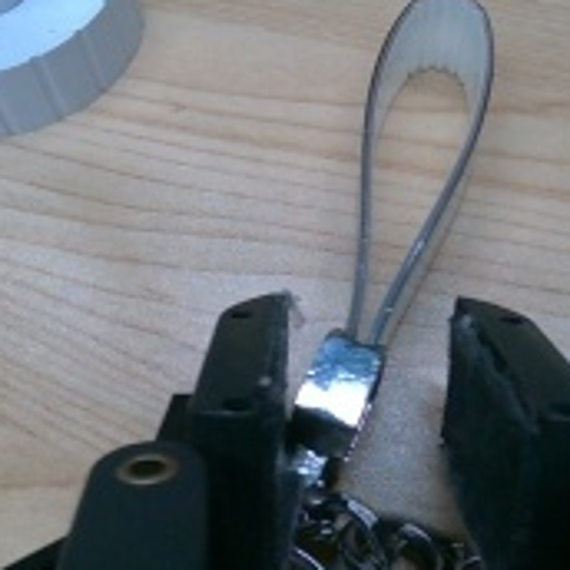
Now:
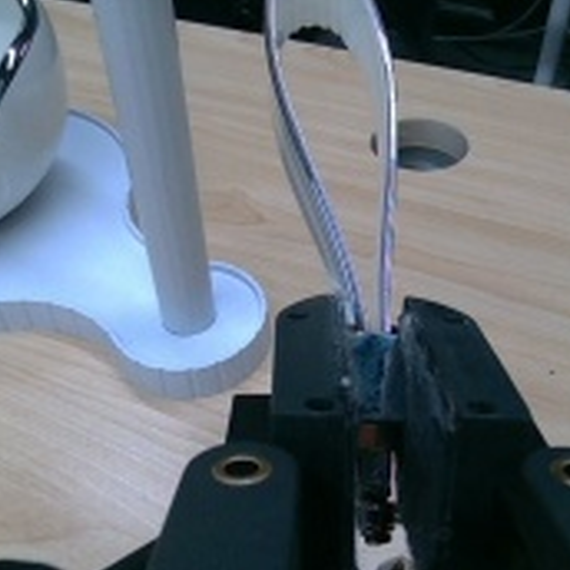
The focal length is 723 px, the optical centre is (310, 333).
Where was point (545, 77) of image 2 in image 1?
out of view
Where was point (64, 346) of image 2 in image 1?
out of view
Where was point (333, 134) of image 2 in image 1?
out of view
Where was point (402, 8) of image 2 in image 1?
out of view
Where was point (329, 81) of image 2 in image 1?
out of view
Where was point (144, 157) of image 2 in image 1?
out of view
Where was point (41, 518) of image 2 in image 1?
out of view
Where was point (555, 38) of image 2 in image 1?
out of view
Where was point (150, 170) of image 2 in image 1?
out of view
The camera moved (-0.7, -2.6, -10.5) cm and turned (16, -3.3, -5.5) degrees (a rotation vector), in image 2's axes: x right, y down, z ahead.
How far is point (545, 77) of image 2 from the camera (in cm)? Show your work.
Same point in image 1: out of view, so can't triangulate
Estimated depth ≈ 154.5 cm
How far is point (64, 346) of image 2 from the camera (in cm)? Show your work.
Same point in image 1: out of view, so can't triangulate
Estimated depth ≈ 27.6 cm
